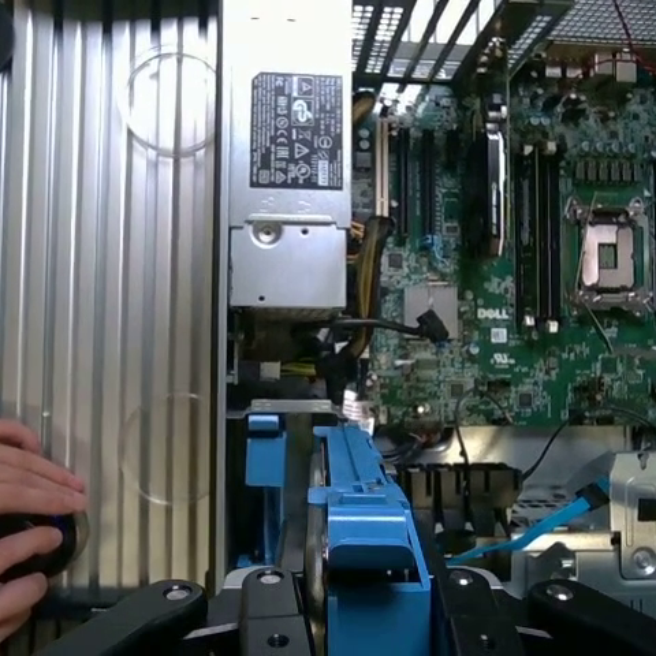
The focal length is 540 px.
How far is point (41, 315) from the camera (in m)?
0.447
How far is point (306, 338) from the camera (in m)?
0.435
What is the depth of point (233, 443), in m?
0.305
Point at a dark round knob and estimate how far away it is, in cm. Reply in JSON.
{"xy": [51, 563], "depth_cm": 40.1}
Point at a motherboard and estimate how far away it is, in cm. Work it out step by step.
Position in the image: (567, 294)
Opposite edges: (528, 72), (537, 425)
Apparent size = √((537 − 528)² + (425 − 72)²) = 353 px
Real size ≈ 29.9 cm
Distance = focal length × real size / apparent size = 540 × 29.9 / 353 = 45.7 cm
